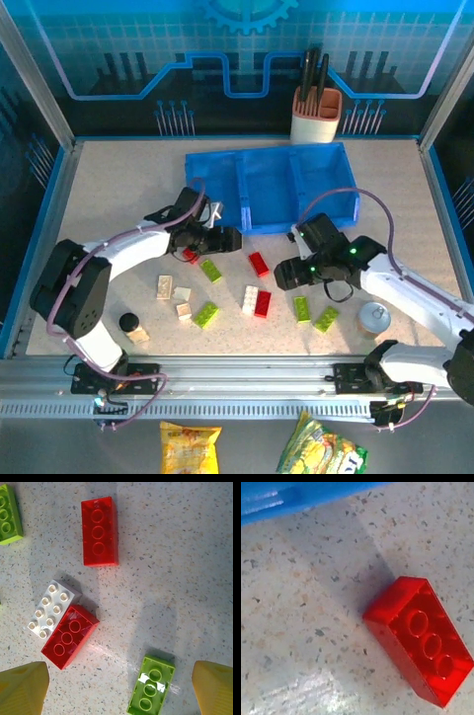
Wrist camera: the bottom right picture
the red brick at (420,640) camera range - 17.2 centimetres
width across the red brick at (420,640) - 3.5 centimetres
